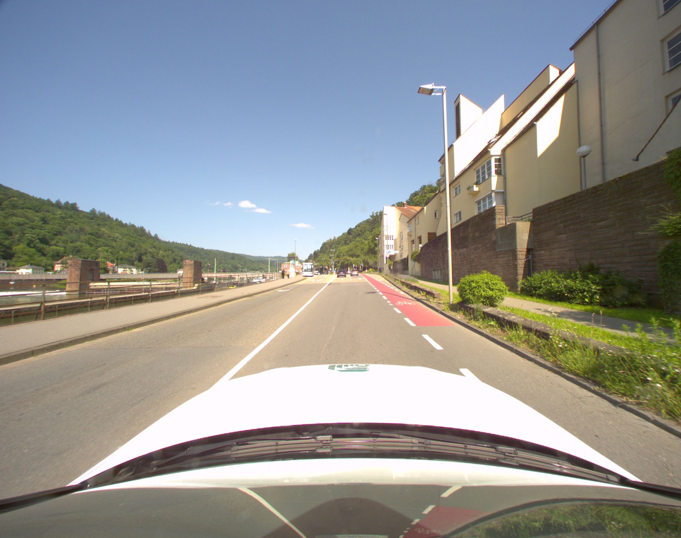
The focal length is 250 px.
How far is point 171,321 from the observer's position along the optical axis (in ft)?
27.2

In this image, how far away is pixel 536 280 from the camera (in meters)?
9.55

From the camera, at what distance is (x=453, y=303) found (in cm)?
908

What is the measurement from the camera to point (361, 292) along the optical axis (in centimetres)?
1621

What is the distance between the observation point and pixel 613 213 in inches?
313

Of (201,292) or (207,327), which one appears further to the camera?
(201,292)

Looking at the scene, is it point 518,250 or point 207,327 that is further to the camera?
point 518,250

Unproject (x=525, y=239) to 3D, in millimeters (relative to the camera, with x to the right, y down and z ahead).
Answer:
(8011, -1205, 11322)

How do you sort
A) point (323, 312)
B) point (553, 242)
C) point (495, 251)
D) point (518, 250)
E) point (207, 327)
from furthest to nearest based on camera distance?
point (495, 251)
point (518, 250)
point (553, 242)
point (323, 312)
point (207, 327)

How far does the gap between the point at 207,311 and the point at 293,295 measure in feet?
19.8

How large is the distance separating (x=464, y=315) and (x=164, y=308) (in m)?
11.0

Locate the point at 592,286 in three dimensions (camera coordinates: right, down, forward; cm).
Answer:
(705, 54, 727)

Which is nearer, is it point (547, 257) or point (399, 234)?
point (547, 257)

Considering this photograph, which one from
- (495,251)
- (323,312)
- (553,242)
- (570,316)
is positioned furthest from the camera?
(495,251)

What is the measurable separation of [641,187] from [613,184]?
87cm

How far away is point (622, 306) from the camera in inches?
277

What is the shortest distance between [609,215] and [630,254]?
1.40 metres

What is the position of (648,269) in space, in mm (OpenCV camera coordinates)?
(8409, 53, 7079)

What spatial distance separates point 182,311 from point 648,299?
48.3 ft

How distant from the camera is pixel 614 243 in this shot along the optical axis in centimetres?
795

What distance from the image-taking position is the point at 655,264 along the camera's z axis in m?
6.20

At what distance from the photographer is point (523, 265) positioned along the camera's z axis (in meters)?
11.3

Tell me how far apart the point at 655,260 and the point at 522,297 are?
11.7 feet
